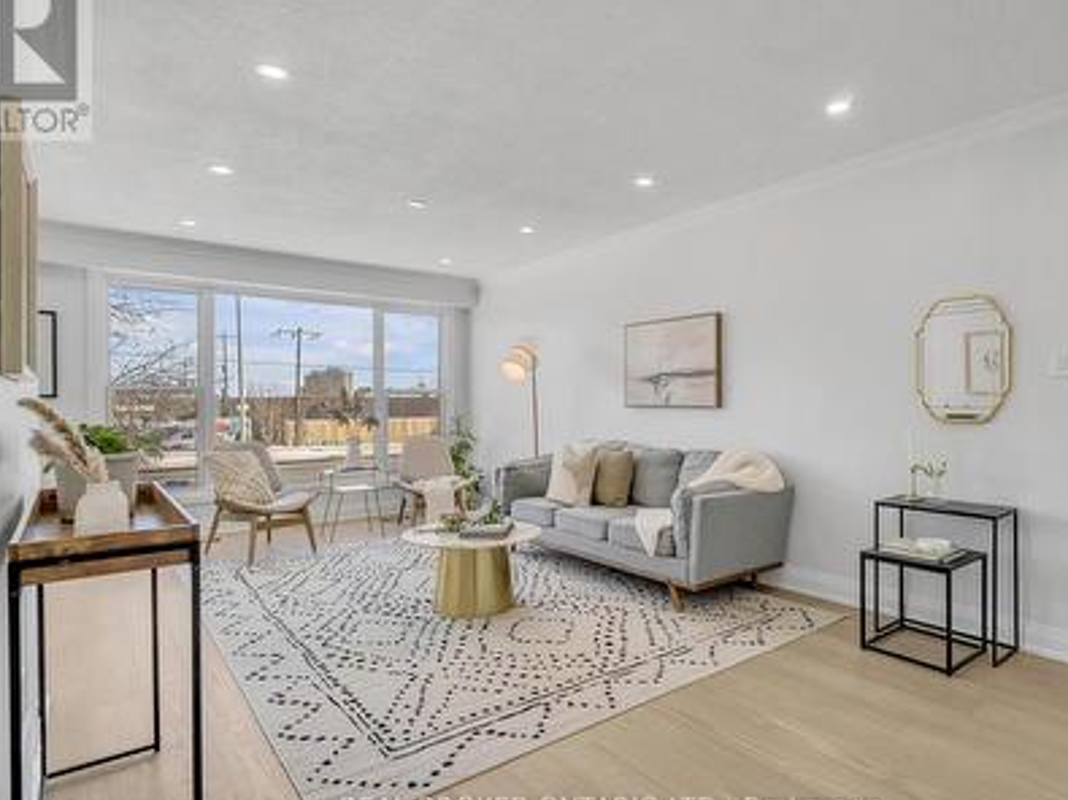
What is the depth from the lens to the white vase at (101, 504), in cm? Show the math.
Edge pixels: (74, 509), (130, 508)
Real size across the line of sight ~ 13.2 cm
Size in the image = sqrt((130 - 74)**2 + (509 - 508)**2) = 56 px
Focal length ~ 680 px
Distance from the camera = focal length * real size / size in the image = 680 * 13.2 / 56 = 160.3 cm
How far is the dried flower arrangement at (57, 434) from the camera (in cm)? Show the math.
Edge pixels: (18, 403), (107, 475)
Real size across the line of sight ~ 27.6 cm
Size in the image = sqrt((107 - 18)**2 + (475 - 403)**2) = 114 px
Distance from the camera = focal length * real size / size in the image = 680 * 27.6 / 114 = 164.6 cm
